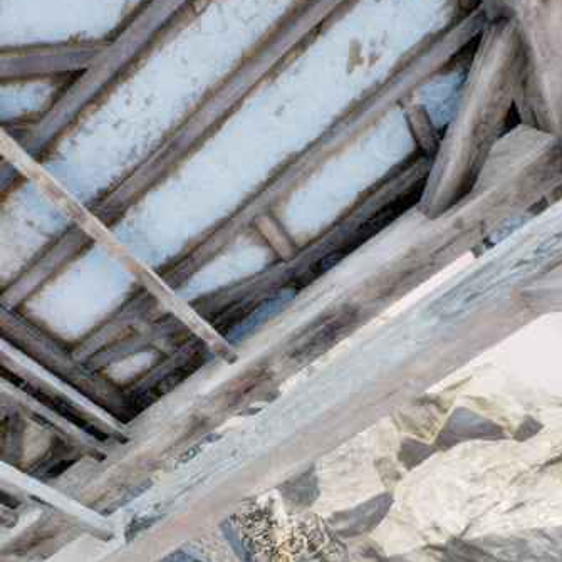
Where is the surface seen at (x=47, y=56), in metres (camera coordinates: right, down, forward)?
(-0.99, -0.92, 2.31)

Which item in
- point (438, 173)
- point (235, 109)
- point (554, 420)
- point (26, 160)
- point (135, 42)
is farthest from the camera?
point (554, 420)

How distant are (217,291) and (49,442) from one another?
60.3 inches

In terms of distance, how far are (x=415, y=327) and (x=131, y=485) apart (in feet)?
6.47

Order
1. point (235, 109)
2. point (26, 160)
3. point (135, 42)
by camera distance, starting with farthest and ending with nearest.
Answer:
point (235, 109), point (135, 42), point (26, 160)

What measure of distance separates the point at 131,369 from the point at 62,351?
1.47 feet

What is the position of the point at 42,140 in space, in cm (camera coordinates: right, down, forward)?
(-109, -63, 243)

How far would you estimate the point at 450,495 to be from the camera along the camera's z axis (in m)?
32.7

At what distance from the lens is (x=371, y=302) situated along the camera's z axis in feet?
10.0

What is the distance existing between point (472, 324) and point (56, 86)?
6.81 ft

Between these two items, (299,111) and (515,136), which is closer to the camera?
(299,111)

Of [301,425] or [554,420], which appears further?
[554,420]

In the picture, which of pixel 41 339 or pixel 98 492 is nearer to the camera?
pixel 41 339

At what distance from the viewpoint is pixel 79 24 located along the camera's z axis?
233cm

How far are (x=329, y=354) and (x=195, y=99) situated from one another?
57480 mm

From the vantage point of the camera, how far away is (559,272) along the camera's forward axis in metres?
2.45

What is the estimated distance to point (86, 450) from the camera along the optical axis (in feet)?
9.97

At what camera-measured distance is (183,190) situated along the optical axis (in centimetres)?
281

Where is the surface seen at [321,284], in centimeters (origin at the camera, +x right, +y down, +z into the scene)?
(20, 4, 313)

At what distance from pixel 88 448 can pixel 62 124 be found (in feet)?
5.99

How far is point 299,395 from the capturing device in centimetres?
265

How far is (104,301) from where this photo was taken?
2934 mm

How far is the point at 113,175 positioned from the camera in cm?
265
